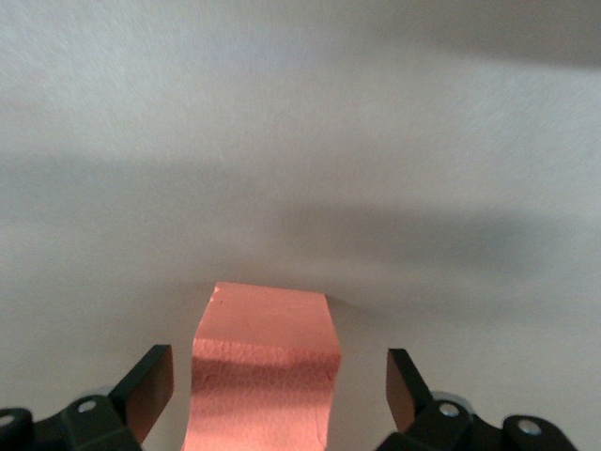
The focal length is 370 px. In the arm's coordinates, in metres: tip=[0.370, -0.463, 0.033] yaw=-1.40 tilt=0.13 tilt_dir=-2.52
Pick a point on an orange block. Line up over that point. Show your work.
Orange block: pixel (266, 370)
Spot straight below the gripper: (280, 367)
Error right in the picture ≈ -0.005 m
Error up in the picture ≈ 0.011 m
Picture right, in the arm's axes = (cos(yaw), sin(yaw)) = (cos(-1.40), sin(-1.40)) = (0.170, -0.985)
Picture up, in the arm's axes = (-sin(yaw), cos(yaw)) = (0.985, 0.170)
Move = error right × picture right + error up × picture up = -0.005 × (0.170, -0.985) + 0.011 × (0.985, 0.170) = (0.010, 0.007) m
New position = tip + move = (0.370, -0.463) + (0.010, 0.007) = (0.380, -0.456) m
Length of the move = √(0.010² + 0.007²) = 0.012 m
Already lined up (within 0.02 m)? 0.012 < 0.02, so yes
